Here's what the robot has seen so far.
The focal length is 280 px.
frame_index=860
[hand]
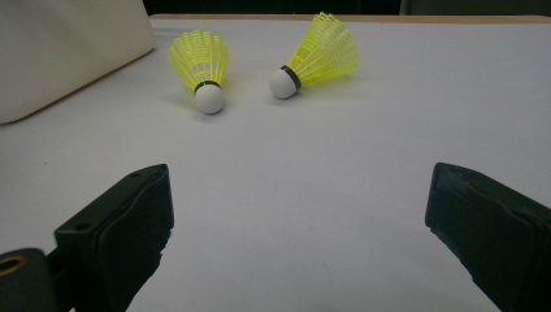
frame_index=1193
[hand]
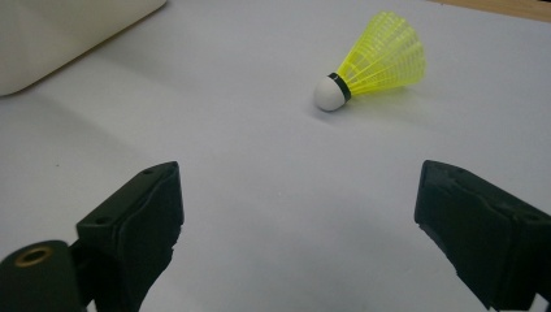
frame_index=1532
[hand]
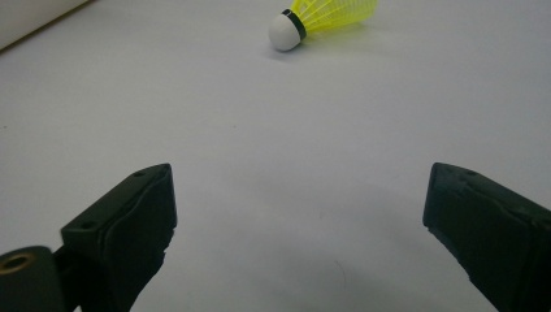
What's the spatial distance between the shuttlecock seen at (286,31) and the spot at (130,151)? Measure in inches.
5.6 inches
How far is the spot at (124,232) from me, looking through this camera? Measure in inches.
2.6 inches
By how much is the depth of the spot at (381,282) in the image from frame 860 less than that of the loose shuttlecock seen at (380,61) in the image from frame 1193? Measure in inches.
3.1 inches
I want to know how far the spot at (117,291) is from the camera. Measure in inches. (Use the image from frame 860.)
2.5 inches
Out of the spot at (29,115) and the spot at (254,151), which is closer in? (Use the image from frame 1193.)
the spot at (254,151)
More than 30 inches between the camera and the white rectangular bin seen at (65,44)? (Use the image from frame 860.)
nope
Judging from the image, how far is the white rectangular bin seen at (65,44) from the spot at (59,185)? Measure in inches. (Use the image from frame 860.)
7.8 inches
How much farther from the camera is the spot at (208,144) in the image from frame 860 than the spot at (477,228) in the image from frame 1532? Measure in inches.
6.4 inches
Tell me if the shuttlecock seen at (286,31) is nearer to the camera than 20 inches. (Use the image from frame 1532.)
yep
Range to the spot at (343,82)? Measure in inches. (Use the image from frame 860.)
11.1 inches
